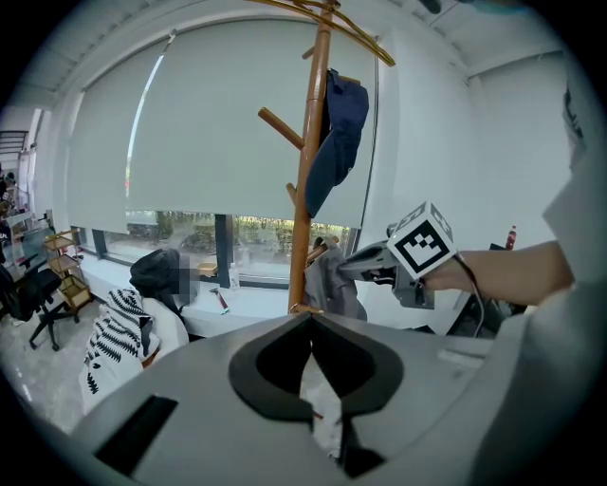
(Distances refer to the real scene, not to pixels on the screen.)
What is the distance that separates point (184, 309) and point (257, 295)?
500mm

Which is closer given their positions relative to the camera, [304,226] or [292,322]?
[292,322]

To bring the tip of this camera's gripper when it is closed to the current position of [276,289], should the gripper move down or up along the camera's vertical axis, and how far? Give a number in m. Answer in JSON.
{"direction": "down", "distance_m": 0.303}

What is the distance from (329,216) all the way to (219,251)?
0.765m

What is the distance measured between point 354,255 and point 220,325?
0.929 metres

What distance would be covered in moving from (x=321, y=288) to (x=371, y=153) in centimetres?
93.9

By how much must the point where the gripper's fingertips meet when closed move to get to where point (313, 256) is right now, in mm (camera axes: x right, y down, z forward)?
(10, -23, 184)

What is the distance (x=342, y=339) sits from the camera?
0.070 m

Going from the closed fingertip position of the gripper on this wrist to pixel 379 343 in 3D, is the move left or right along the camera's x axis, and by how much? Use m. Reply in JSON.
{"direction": "right", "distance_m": 0.030}

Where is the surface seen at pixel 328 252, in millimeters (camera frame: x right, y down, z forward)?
(48, 22, 283)

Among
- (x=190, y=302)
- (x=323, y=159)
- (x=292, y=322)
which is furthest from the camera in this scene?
(x=190, y=302)

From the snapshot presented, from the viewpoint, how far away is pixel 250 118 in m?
0.656

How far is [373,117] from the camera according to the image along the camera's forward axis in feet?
2.387

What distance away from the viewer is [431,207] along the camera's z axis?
0.454ft

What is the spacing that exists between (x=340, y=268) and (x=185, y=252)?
1.440 meters

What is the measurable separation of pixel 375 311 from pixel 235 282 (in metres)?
0.972

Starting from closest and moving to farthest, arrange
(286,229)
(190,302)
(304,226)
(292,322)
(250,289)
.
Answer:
(292,322) < (304,226) < (190,302) < (250,289) < (286,229)

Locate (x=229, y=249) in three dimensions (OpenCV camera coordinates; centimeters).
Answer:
(-52.6, 4.9, 94.1)

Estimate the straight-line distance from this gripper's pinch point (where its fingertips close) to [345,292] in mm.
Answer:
191

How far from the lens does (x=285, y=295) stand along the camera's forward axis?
99.3cm

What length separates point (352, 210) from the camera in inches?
34.93

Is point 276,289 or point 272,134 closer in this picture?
point 272,134

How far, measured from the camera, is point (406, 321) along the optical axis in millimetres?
948

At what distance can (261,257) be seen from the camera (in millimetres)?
1247

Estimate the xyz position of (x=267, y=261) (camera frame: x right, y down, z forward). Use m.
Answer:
(-0.331, 0.174, 1.260)

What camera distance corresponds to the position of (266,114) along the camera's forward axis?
0.176 m
